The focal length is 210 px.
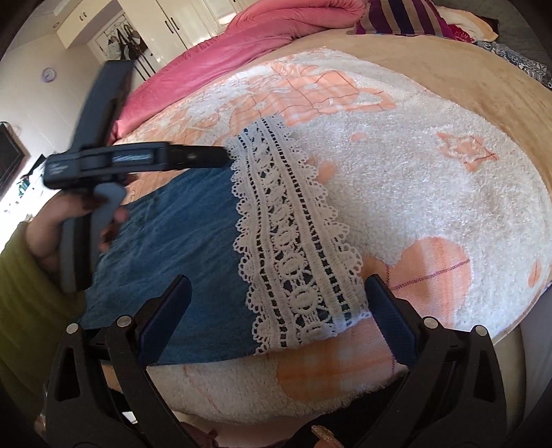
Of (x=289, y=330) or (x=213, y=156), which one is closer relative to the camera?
(x=289, y=330)

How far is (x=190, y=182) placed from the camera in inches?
8.70

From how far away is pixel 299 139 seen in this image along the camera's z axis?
0.207 meters

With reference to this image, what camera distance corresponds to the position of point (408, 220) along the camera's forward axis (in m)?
0.117

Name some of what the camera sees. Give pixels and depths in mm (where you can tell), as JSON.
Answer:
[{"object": "fleecy peach-and-white blanket", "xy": [431, 193], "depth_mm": 119}, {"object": "blue denim pants", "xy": [179, 234], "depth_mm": 185}, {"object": "white lace hem", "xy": [293, 234]}]

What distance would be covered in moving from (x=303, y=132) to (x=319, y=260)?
0.155 meters

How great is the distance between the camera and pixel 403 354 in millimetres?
59

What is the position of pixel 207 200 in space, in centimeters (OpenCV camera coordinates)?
(-6.5, -1.9, 19.2)

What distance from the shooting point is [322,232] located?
118 mm

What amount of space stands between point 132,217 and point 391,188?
0.990ft

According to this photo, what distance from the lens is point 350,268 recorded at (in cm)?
10.2

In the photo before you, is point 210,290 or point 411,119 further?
point 411,119

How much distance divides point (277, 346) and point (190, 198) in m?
0.165

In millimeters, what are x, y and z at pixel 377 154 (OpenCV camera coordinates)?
(84, -55, 156)

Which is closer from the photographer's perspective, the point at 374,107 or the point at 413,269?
the point at 413,269

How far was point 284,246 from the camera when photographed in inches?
4.89

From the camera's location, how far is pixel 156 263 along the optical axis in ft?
0.578

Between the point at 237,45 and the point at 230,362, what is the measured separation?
3.135ft
